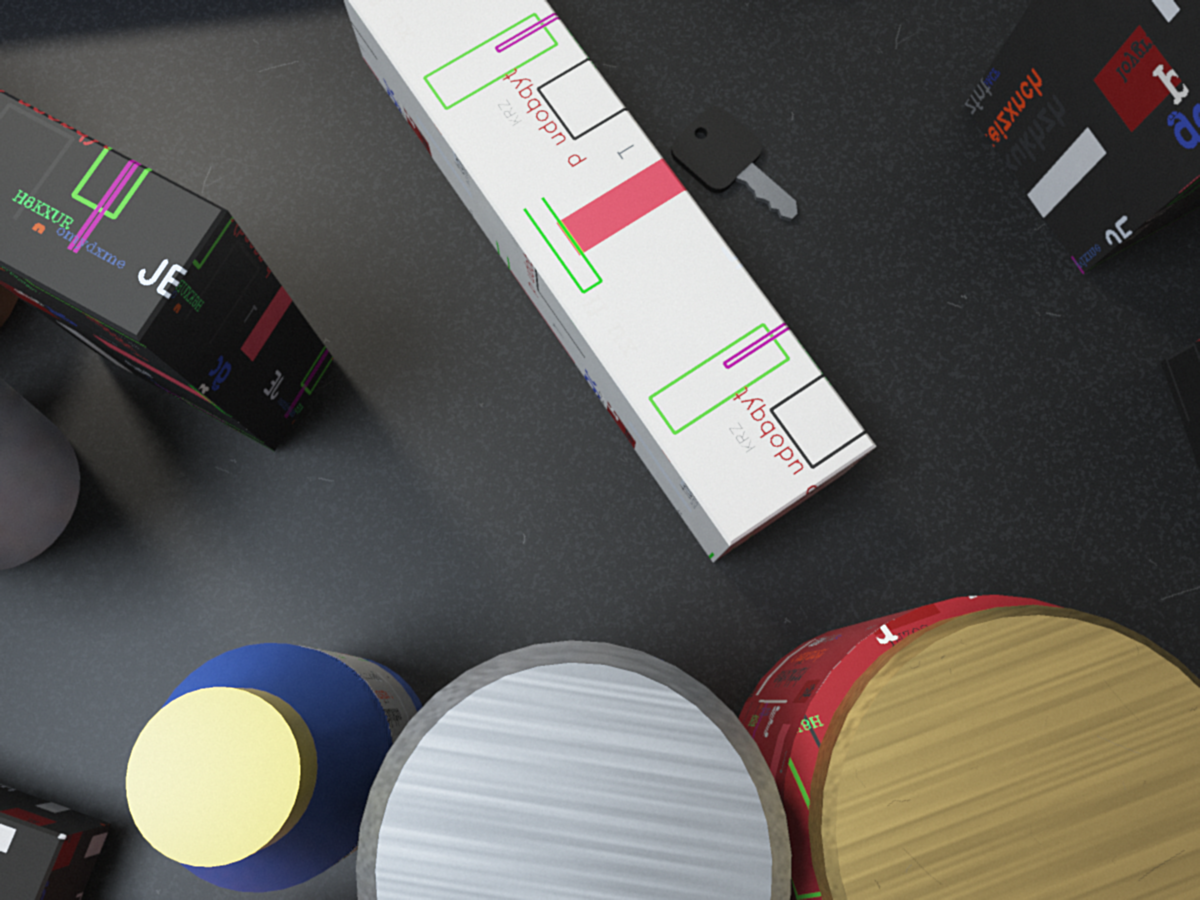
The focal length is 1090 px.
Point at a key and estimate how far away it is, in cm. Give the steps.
Pixel: (728, 159)
Endpoints: (689, 125), (793, 217)
Size in pixels = √((793 − 689)² + (217 − 125)²) = 139 px
Real size ≈ 4.2 cm
Depth = focal length × real size / size in pixels = 1090 × 4.2 / 139 = 32.9 cm
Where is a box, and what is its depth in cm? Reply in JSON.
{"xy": [150, 277], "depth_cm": 21.5}
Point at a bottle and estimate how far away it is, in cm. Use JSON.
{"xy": [266, 763], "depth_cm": 19.1}
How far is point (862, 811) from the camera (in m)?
0.19
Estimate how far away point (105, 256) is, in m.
0.22
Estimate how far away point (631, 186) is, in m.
0.29
